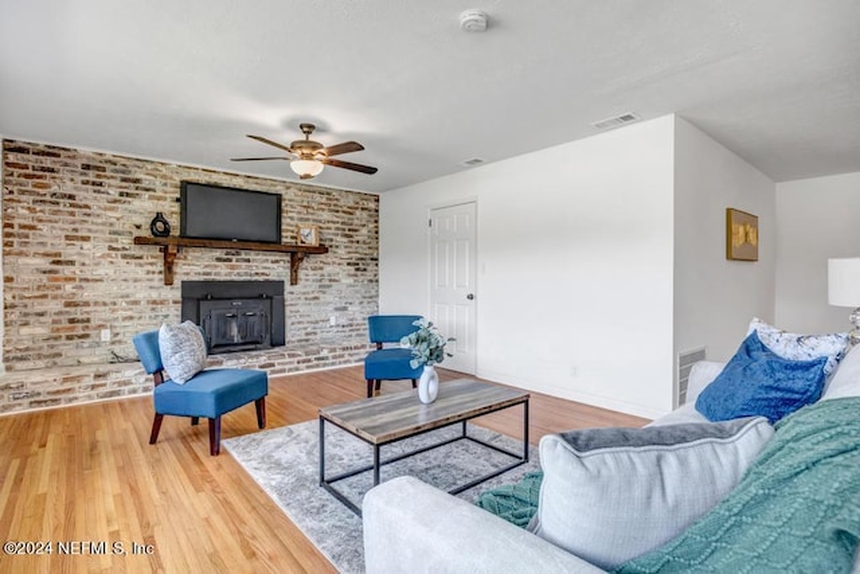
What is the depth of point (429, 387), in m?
2.572
